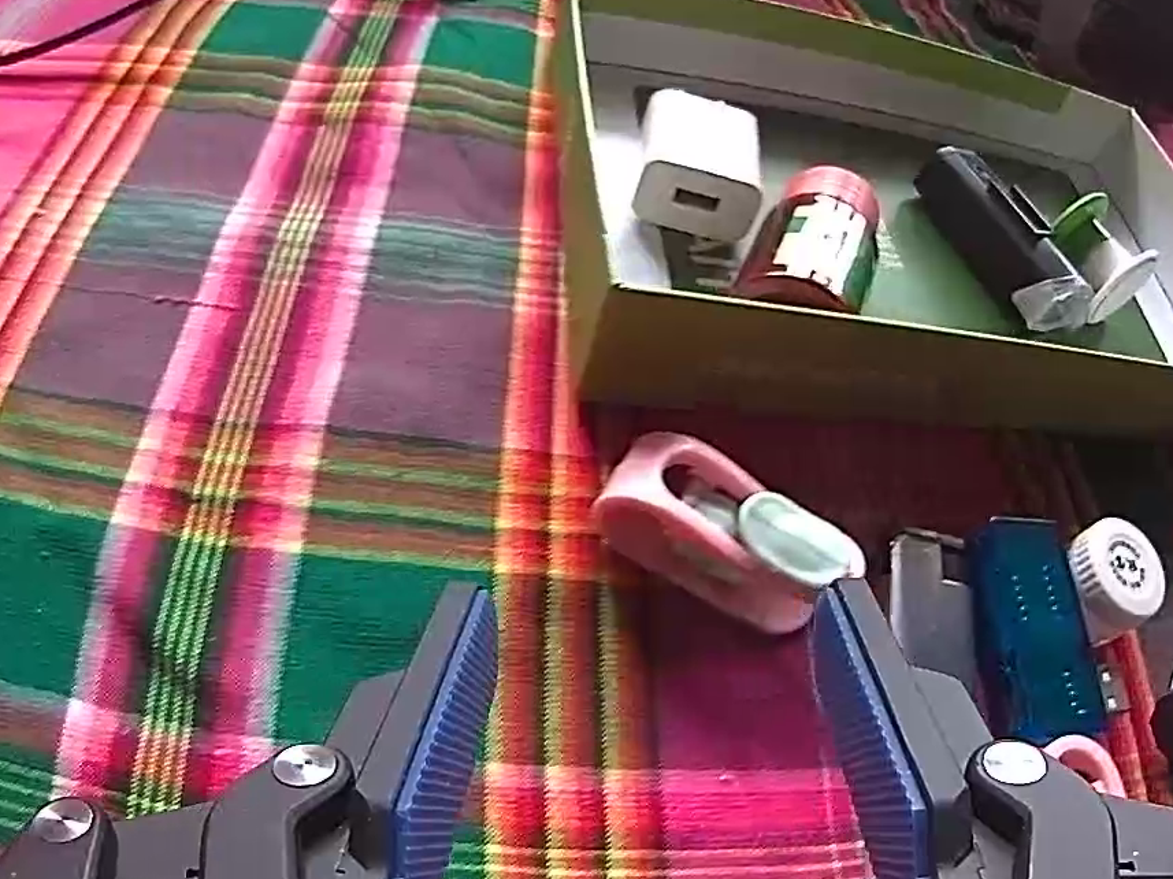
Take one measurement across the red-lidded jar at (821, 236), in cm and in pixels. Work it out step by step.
Actual span: about 2.8 cm
Edges: (760, 227), (875, 244)
Span in pixels = sqrt((875 - 760)^2 + (244 - 227)^2) = 116 px
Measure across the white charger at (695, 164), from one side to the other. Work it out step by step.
Actual span: about 3.1 cm
Edges: (644, 158), (760, 173)
Span in pixels = sqrt((760 - 644)^2 + (173 - 158)^2) = 117 px
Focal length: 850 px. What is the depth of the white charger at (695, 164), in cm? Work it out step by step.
Distance = focal length * actual span / span in pixels = 850 * 3.1 / 117 = 22.5 cm
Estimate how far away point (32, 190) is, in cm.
17.9
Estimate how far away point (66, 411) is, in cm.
14.7
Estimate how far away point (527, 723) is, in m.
0.14
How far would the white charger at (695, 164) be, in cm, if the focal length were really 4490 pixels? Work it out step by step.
Distance = focal length * actual span / span in pixels = 4490 * 3.1 / 117 = 119.0 cm
